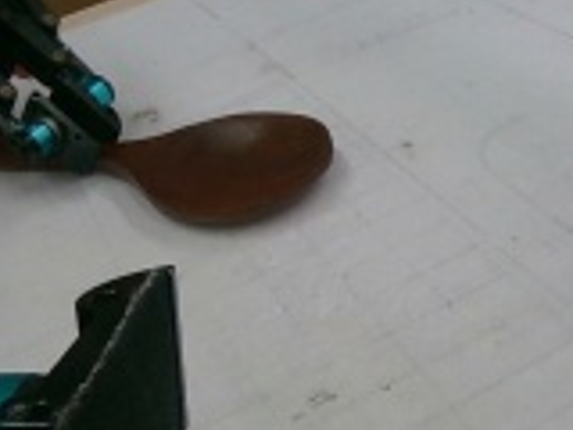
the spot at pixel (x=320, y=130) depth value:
35.0 centimetres.
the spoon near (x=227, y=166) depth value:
35.0 centimetres.
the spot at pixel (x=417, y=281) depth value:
27.6 centimetres.
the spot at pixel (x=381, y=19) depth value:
46.7 centimetres.
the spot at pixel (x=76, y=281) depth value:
32.5 centimetres.
